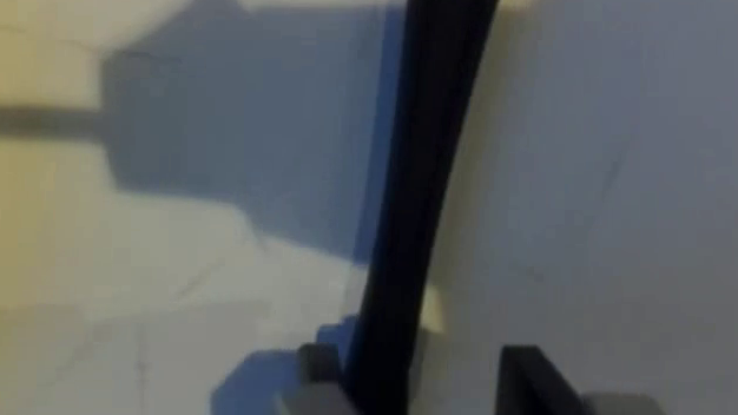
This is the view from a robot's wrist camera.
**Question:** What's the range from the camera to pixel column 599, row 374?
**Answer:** The depth is 19.8 centimeters.

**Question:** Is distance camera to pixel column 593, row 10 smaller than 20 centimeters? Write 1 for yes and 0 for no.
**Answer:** 1

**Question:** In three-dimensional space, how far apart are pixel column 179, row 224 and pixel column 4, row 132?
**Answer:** Estimated: 3.7 centimeters.

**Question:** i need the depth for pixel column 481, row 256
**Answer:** Maybe 18.2 centimeters.

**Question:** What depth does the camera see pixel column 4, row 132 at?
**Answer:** It's about 15.5 centimeters away.

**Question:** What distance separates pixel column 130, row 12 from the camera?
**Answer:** 15.2 centimeters or so.

